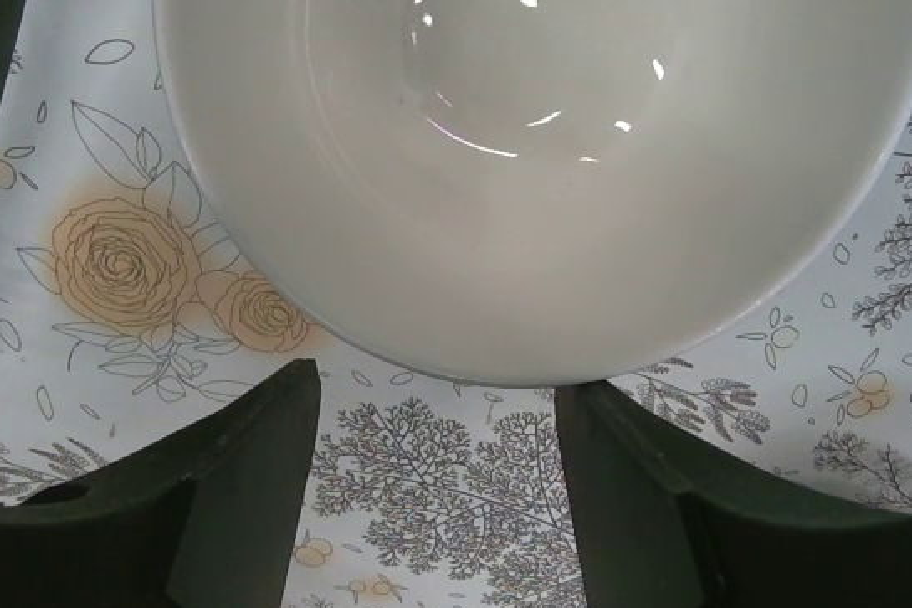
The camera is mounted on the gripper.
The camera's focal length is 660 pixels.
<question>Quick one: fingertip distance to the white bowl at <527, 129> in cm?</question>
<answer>6.1 centimeters.</answer>
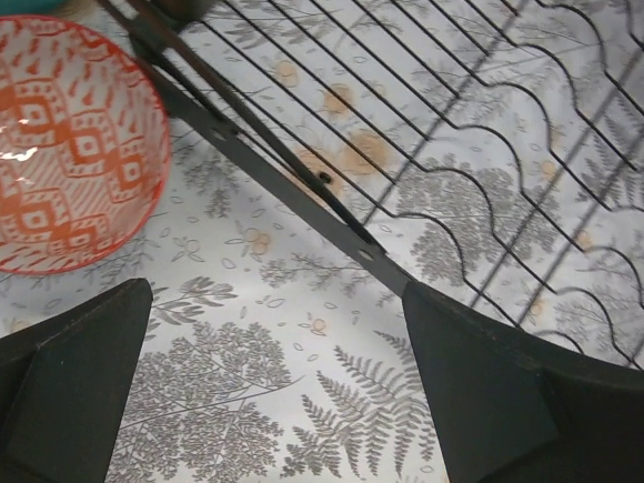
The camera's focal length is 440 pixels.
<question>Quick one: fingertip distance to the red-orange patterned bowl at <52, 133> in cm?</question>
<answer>16.8 centimeters.</answer>
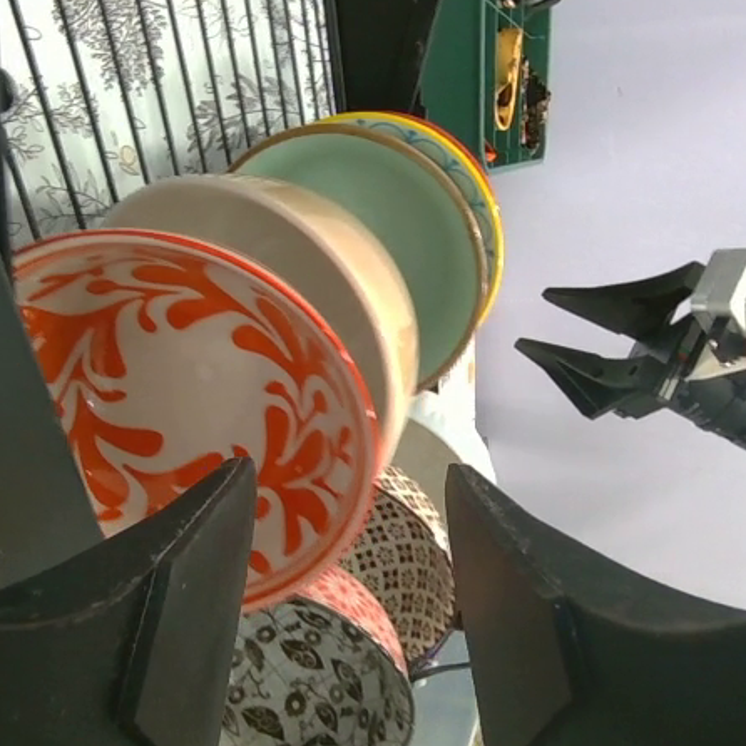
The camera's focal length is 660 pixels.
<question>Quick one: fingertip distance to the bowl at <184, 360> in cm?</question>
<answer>6.0 centimeters.</answer>
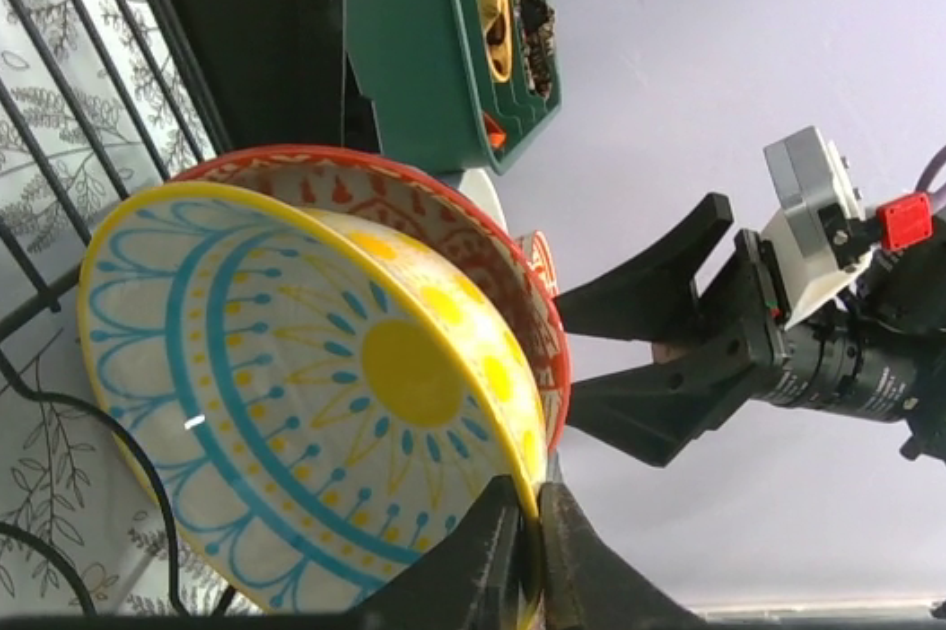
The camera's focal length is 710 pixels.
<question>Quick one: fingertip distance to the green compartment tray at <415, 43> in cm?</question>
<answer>19.7 centimeters.</answer>
